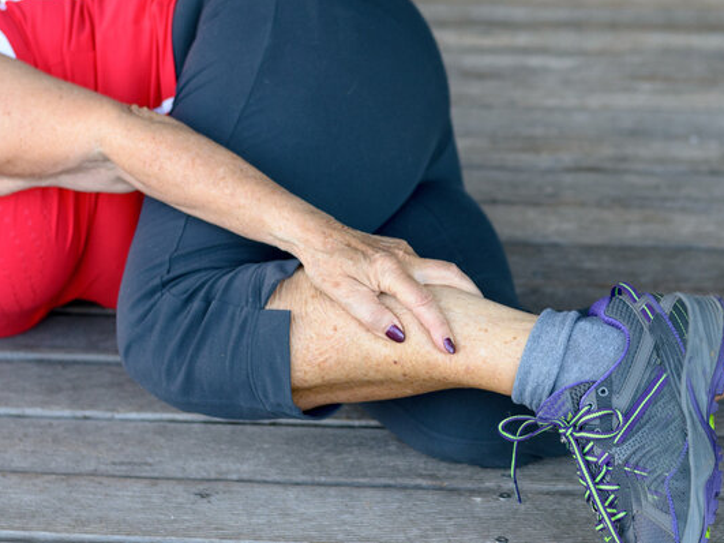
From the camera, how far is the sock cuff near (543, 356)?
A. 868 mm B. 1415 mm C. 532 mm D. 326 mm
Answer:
B
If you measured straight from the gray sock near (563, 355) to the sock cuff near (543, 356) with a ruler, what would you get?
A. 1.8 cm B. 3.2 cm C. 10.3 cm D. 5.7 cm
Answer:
A
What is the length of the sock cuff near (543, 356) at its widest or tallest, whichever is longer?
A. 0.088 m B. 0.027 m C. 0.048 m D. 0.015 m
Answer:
A
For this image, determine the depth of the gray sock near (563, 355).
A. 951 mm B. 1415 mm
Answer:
B
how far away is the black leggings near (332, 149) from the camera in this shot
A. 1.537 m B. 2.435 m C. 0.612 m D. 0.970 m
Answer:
A
